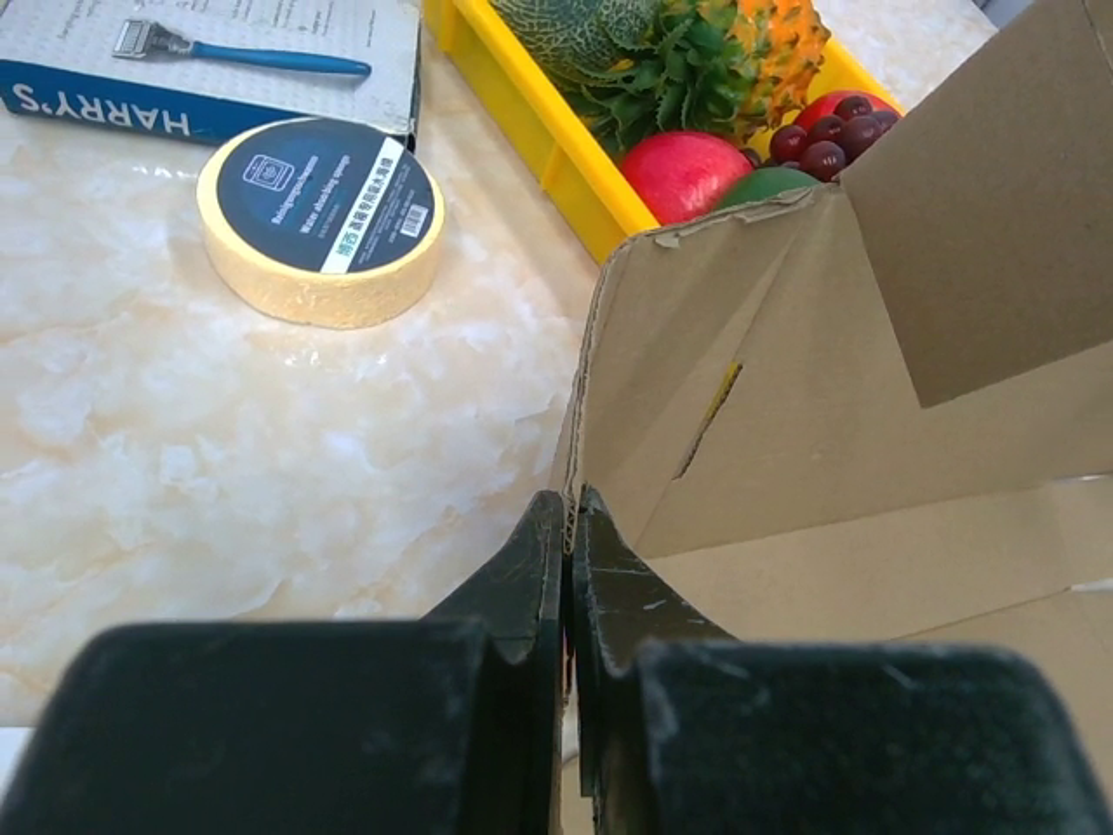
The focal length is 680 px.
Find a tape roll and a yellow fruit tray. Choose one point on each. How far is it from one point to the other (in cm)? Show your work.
Tape roll: pixel (322, 216), depth ≈ 30.2 cm
Yellow fruit tray: pixel (578, 174), depth ≈ 35.9 cm
Gap in the image plane ≈ 12.2 cm
Depth gap = 35.9 - 30.2 = 5.7 cm
Straight-line distance = √(gap in the image plane² + depth gap²) = √(12.2² + 5.7²) = 13.5 cm
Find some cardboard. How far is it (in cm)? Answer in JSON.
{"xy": [840, 409], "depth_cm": 24.1}
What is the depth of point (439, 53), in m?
0.44
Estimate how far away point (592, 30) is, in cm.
37.9
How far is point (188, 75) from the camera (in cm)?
32.9
